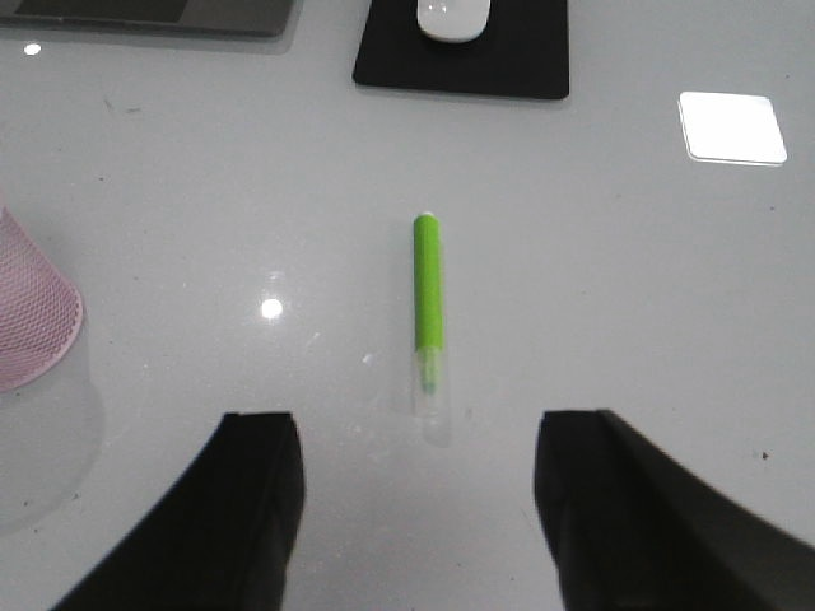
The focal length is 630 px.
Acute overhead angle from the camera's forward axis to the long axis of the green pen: 0°
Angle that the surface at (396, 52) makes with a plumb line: 90°
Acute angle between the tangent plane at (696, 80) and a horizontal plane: 0°
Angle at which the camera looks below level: 59°
